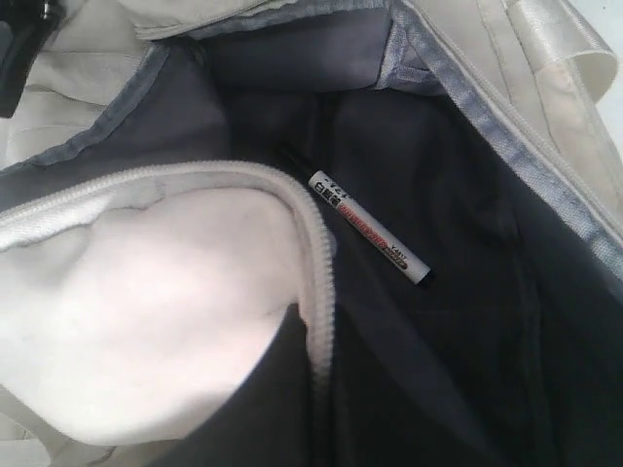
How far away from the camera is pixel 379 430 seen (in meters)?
0.068

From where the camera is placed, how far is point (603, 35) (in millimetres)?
374

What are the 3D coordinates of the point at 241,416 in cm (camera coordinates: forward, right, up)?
(7.1, -1.0, -3.0)

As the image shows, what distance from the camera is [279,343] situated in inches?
3.73

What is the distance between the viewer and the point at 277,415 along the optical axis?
2.82 inches

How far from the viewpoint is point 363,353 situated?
0.091 meters

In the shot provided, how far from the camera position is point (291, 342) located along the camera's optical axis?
3.74 inches

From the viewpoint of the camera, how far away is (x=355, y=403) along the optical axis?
2.96 inches

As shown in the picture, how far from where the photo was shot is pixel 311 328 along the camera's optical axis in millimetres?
100

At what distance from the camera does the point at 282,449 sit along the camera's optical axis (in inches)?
2.47

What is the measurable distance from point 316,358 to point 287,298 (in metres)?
0.038

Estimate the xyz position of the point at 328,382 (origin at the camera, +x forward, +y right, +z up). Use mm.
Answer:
(85, 3, -30)

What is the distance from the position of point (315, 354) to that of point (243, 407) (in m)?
0.021

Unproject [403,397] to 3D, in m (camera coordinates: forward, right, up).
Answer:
(0.078, 0.015, -0.030)
